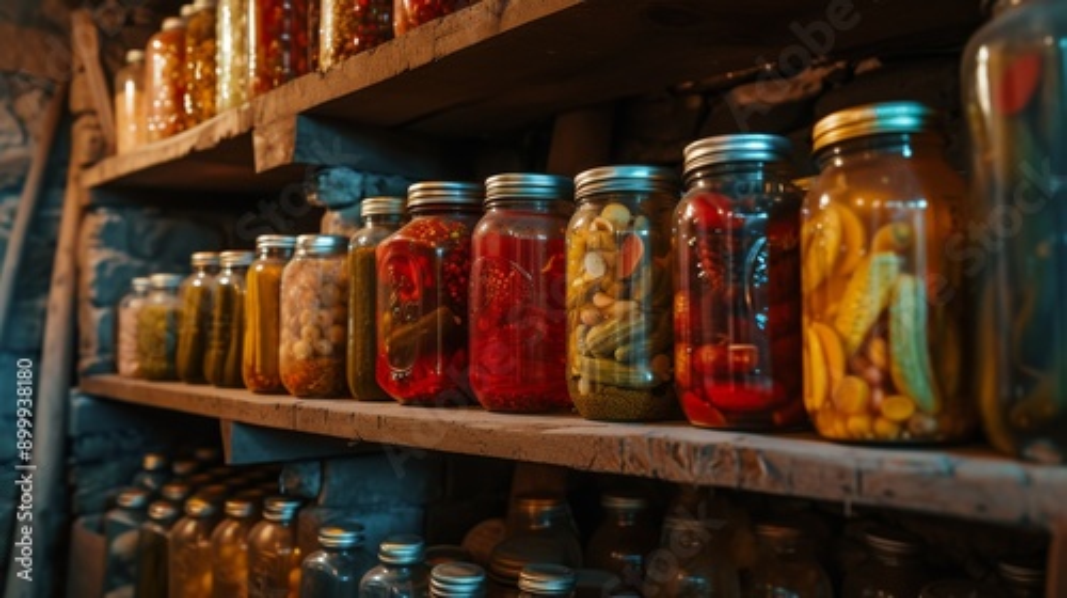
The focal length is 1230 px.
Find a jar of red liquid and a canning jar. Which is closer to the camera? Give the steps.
Jar of red liquid: pixel (739, 285), depth ≈ 73.2 cm
Canning jar: pixel (882, 282), depth ≈ 65.8 cm
Compare the depths: 65.8 < 73.2
Closer to the camera: canning jar
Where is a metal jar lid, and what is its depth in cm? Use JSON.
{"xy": [873, 122], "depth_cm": 68.6}
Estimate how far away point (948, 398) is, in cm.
65.1
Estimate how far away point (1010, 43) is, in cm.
61.4
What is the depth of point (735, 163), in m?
0.752
